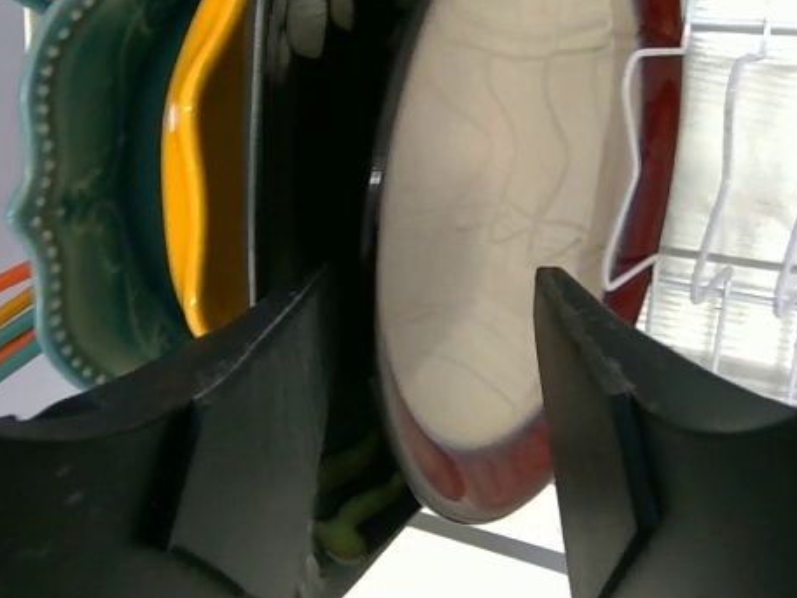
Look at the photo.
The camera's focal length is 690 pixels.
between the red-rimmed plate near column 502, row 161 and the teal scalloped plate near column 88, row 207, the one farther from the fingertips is the teal scalloped plate.
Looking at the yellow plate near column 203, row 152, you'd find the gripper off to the right in this shot.
